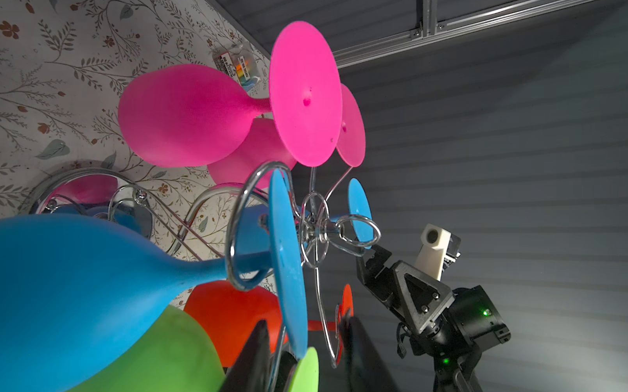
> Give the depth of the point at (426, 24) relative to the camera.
68.3 centimeters
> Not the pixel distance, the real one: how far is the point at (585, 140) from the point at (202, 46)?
86.4 centimeters
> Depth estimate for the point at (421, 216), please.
73.0 centimeters
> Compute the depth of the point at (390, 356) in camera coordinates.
74.9 centimeters
